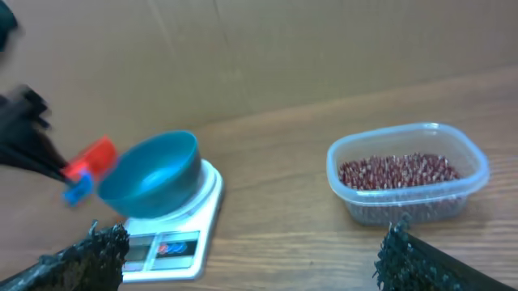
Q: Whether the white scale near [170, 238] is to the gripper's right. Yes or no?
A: No.
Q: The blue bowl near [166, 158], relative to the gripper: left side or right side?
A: Left.
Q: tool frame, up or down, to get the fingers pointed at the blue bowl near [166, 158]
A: Down.
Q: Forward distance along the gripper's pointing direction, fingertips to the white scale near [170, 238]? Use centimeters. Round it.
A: 21cm.
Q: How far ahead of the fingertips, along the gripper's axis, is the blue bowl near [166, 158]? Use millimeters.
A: 356mm.
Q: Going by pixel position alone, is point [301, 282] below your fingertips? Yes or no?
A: Yes.
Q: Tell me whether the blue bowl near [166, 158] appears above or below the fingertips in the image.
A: Above.
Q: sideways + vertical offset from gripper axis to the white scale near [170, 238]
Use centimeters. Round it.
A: Left: 12cm and down: 21cm.
